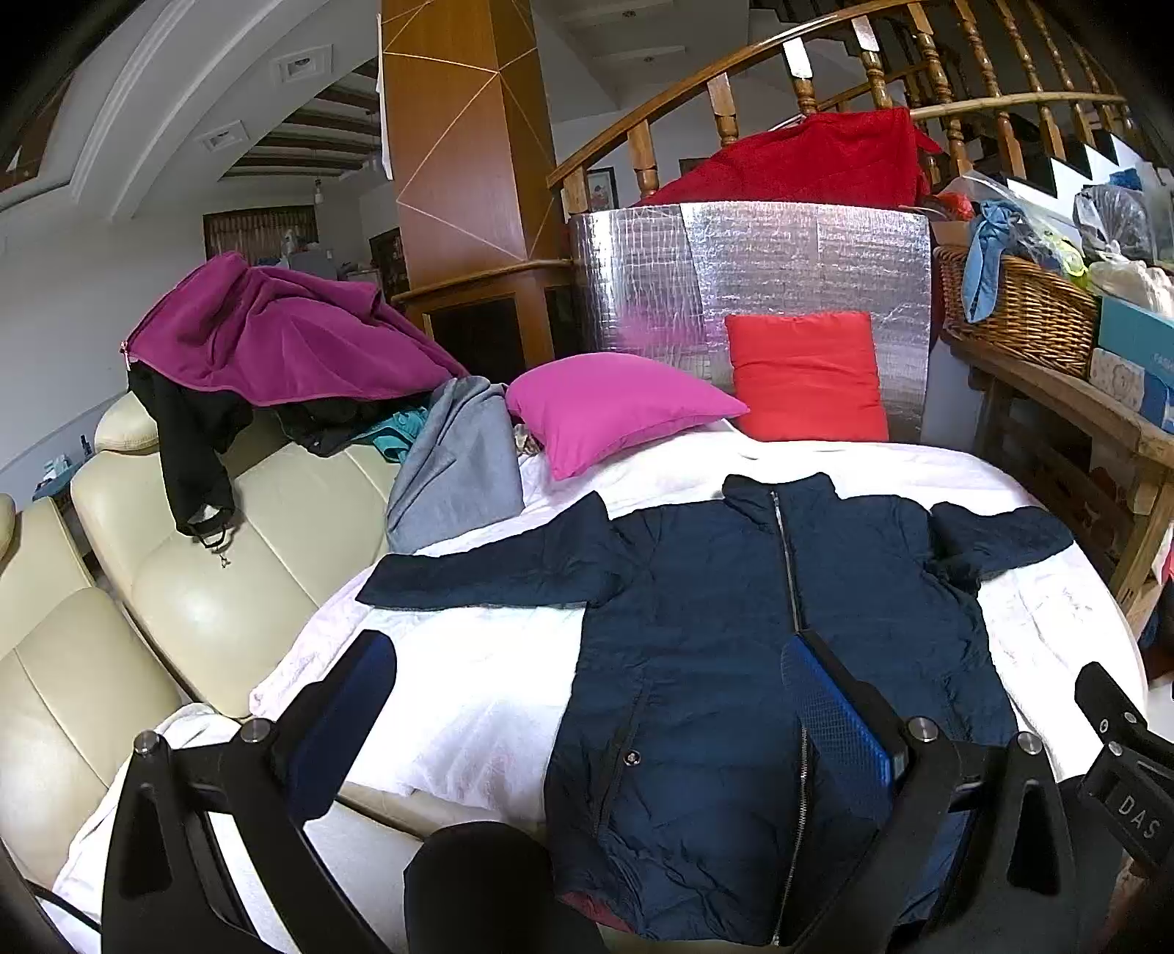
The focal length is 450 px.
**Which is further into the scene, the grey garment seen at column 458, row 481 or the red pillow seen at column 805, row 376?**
the red pillow

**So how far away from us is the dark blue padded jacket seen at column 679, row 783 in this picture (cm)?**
31.5 cm

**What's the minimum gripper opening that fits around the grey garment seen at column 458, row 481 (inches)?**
8.8 in

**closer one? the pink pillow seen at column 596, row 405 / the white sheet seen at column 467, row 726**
the white sheet

